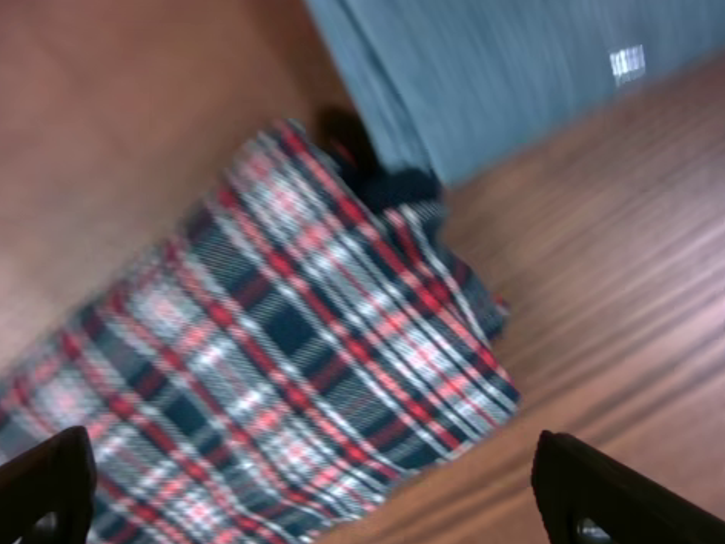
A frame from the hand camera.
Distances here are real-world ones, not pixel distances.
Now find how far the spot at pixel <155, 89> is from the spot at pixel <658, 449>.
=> Just about 31.5cm.
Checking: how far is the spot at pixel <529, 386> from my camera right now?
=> It's roughly 26.4cm from the lens.
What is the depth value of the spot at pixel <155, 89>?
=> The depth is 24.1cm.
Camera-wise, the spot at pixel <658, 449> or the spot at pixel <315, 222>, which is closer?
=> The spot at pixel <315, 222> is the nearer one.
